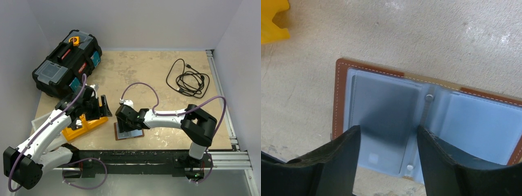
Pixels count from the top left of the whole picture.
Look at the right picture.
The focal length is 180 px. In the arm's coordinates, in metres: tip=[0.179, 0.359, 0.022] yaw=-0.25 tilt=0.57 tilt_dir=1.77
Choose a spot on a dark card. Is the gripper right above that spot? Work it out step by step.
Dark card: at (386, 102)
Where the gripper would land: (390, 129)
Gap right in the picture ~ -0.003 m
Gap up in the picture ~ 0.024 m
Picture right, in the arm's axes = (cos(yaw), sin(yaw)) = (cos(-0.25), sin(-0.25)) = (0.969, -0.247)
Picture up, in the arm's axes = (-sin(yaw), cos(yaw)) = (0.247, 0.969)
Move = gap right * picture right + gap up * picture up = -0.003 * (0.969, -0.247) + 0.024 * (0.247, 0.969) = (0.003, 0.024) m
New position = tip + move = (0.179, 0.359) + (0.003, 0.024) = (0.182, 0.383) m
Length of the move = sqrt(0.003**2 + 0.024**2) = 0.024 m
Lined up (within 0.02 m)? 0.024 >= 0.02, so no
